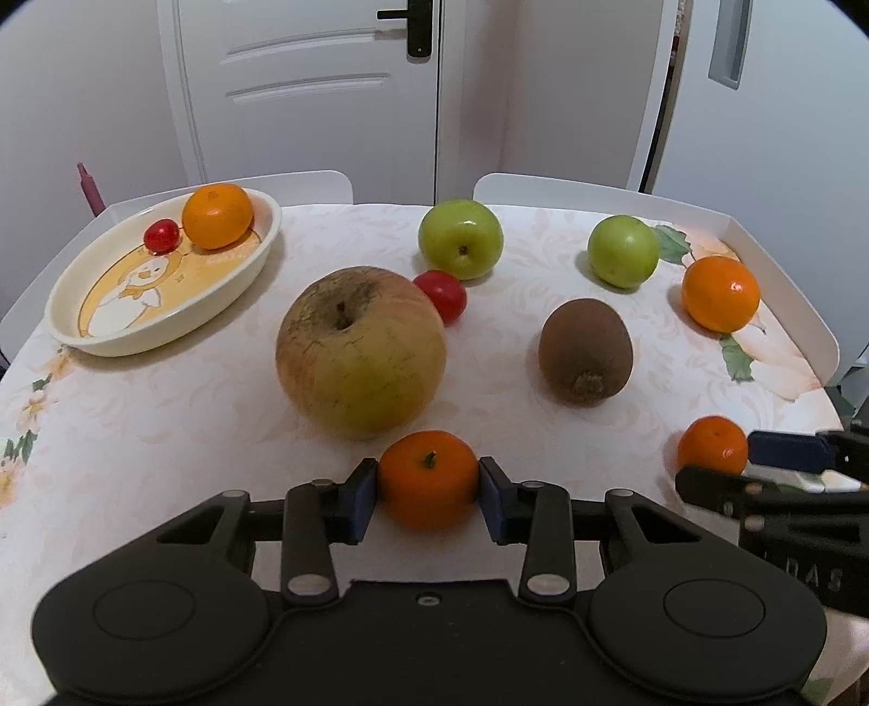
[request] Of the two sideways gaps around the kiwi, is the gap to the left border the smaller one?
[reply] No
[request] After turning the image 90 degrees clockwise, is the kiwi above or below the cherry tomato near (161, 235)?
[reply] Below
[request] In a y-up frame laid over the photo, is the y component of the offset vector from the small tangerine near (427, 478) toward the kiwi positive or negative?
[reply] Positive
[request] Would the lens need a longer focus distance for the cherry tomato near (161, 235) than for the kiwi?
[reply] Yes
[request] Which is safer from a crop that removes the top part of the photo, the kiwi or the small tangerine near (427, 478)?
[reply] The small tangerine
